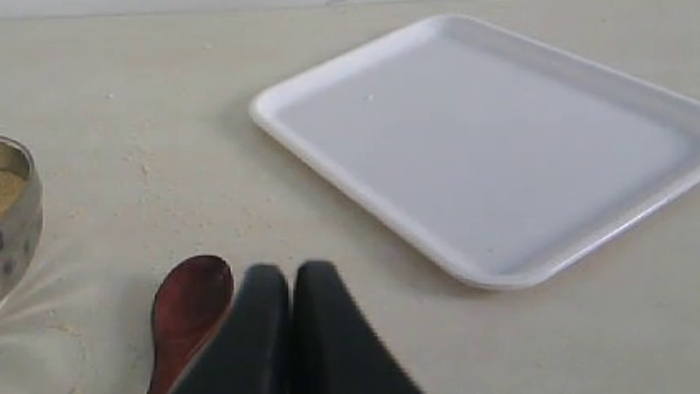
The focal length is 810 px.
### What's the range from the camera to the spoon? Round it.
0.40 m

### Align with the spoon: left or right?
left

